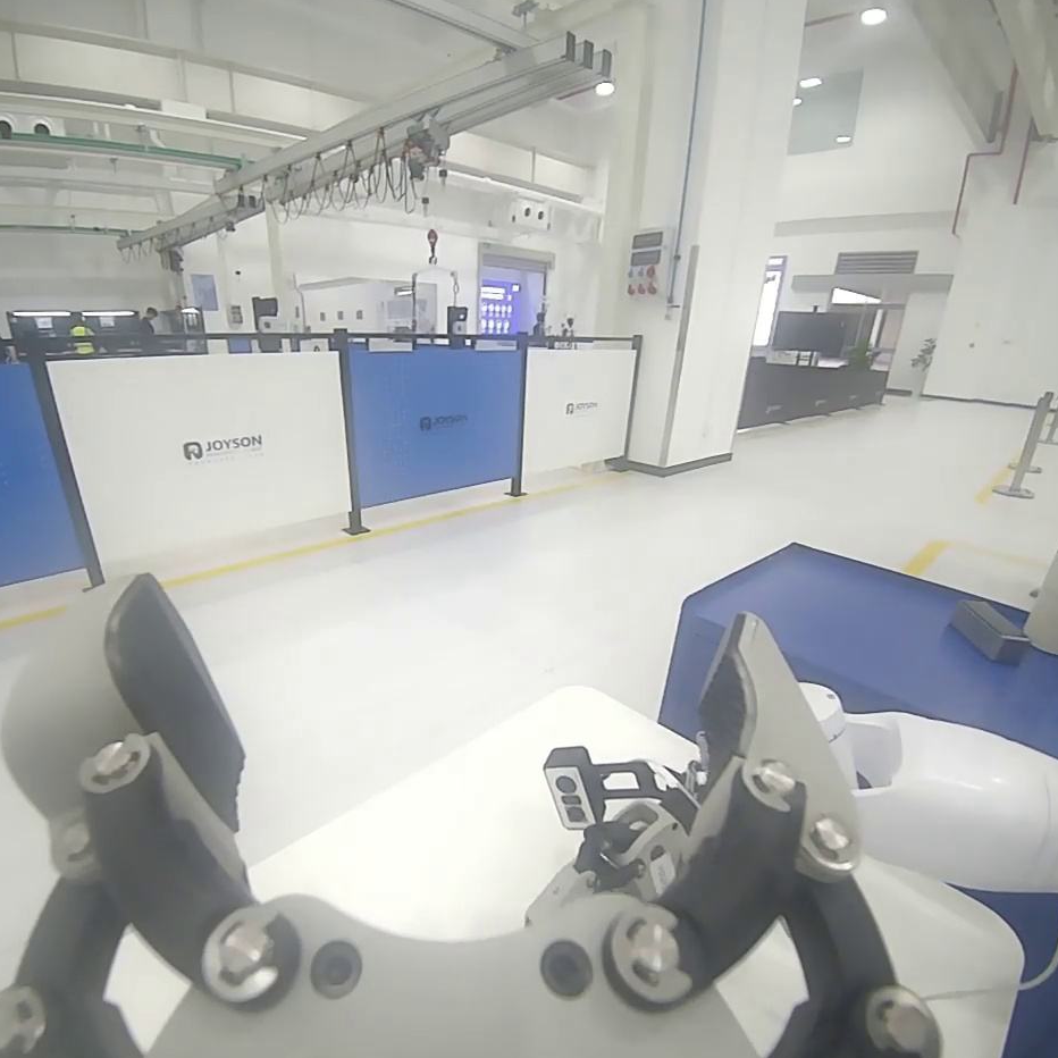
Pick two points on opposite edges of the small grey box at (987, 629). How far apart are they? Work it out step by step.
True size ~ 10.6 cm
Endpoints: (957, 605), (1022, 657)
Size in the image = sqrt((1022 - 957)**2 + (657 - 605)**2) = 83 px
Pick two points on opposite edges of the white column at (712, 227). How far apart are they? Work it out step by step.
True size ~ 104.9 cm
Endpoints: (634, 215), (771, 237)
Size in the image = sqrt((771 - 634)**2 + (237 - 215)**2) = 139 px
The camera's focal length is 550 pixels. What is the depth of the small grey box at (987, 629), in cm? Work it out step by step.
Distance = focal length * true size / size in the image = 550 * 10.6 / 83 = 70.2 cm
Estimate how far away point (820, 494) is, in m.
3.95
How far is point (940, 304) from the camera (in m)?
5.63
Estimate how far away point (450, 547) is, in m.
3.28
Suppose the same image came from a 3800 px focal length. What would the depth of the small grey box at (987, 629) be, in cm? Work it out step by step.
Distance = focal length * true size / size in the image = 3800 * 10.6 / 83 = 485.3 cm
